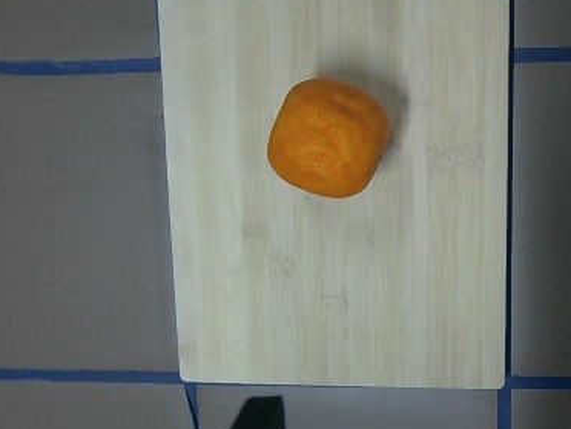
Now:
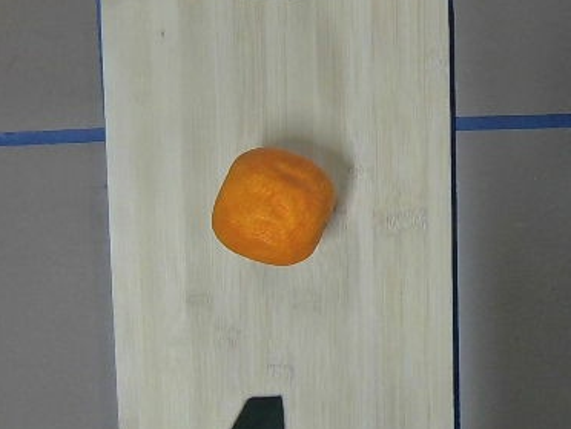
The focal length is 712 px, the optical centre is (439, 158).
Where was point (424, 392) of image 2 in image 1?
[476, 327]
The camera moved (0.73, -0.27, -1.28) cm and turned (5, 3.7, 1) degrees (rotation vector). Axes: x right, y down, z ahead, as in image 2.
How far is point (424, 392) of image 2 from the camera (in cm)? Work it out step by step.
In image 1: (476, 327)
Lens distortion: small
Without the rotation = (476, 327) rotated by (-5, -3.7, -1) degrees = (434, 394)
Disparity in x = 434 - 424 = 10 px
Pixels from centre = 434 - 439 = -5 px
Depth = (focal length · move right - pixels from centre · move ahead) / disparity = (712 · 0.73 - (-5) · (-1.28)) / 10 = (519.76 - 6.4) / 10 = 513.36 / 10 = 51.3 cm
